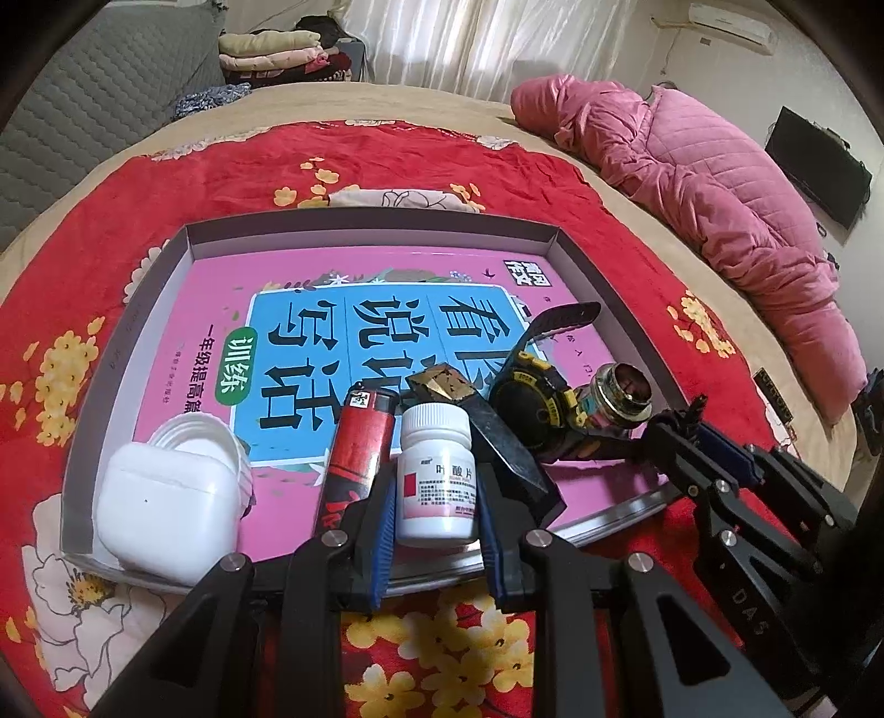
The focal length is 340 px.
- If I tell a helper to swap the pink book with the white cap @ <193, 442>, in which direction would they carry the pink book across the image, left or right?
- Left
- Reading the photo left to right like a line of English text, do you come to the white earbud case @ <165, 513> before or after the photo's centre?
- Before
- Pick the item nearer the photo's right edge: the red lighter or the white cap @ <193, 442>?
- The red lighter
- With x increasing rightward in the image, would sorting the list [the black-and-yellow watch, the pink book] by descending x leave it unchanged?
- Yes
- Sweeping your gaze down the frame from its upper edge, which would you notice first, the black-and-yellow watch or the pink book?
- The pink book
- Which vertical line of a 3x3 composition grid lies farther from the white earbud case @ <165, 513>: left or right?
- Right
